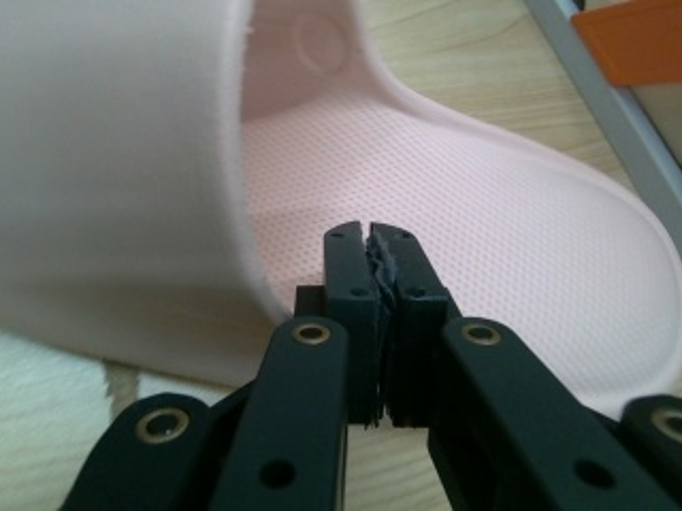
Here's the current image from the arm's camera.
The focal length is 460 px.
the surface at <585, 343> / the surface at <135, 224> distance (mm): 136
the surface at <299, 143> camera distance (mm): 151
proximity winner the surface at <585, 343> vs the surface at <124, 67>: surface at <124, 67>
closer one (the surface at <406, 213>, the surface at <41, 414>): surface at <41, 414>
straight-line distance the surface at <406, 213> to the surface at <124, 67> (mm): 93
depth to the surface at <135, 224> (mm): 94
